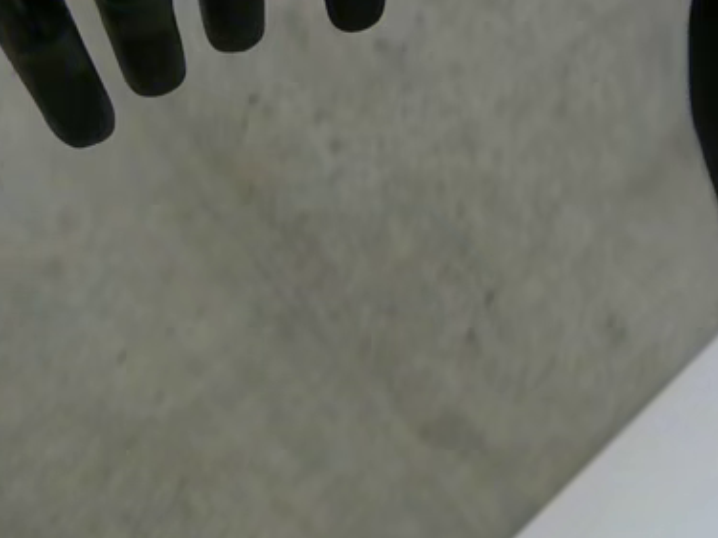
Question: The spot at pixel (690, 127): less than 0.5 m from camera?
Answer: Nope.

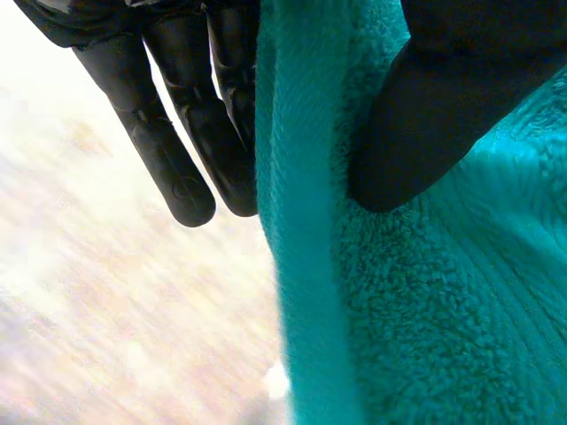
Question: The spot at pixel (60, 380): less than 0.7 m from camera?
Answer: Yep.

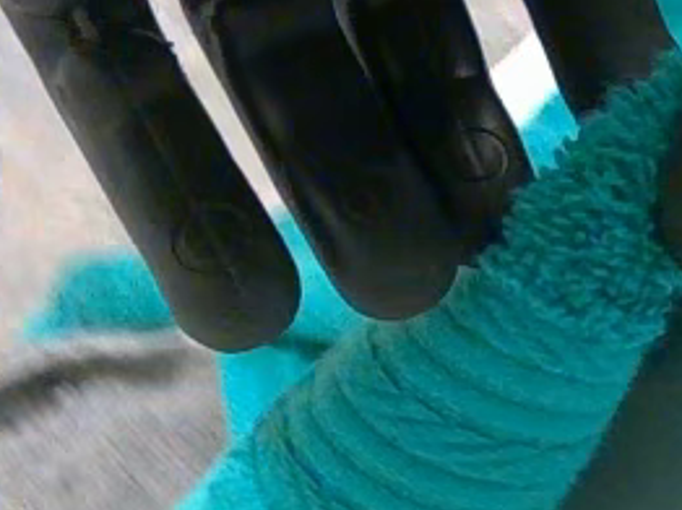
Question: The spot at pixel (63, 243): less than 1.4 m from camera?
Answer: Yep.

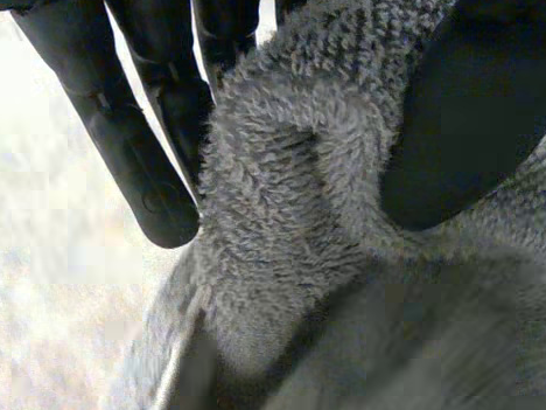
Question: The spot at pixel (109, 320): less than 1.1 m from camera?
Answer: Yep.

